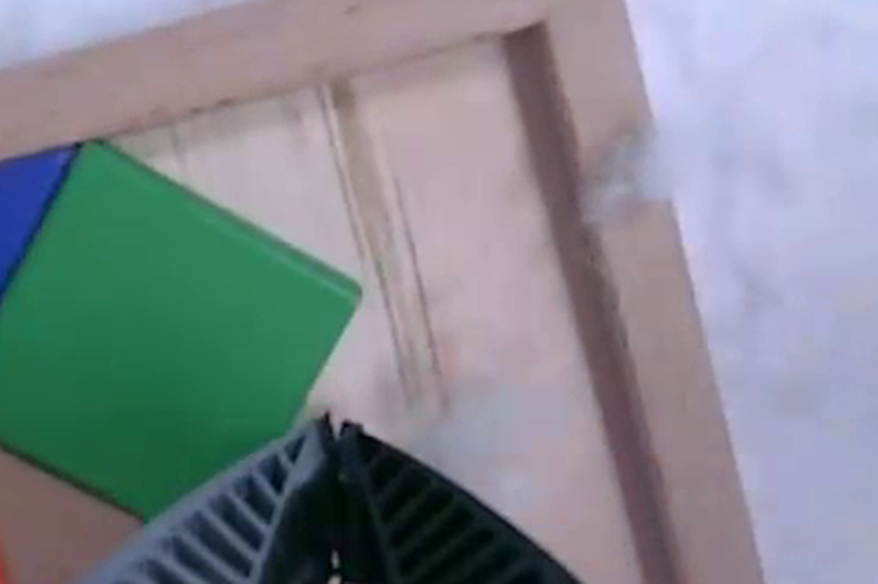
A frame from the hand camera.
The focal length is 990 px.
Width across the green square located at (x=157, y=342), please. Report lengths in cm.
3.5 cm.
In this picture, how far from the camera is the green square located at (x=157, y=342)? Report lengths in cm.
11.3 cm.
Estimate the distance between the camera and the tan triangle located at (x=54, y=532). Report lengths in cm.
11.5 cm.
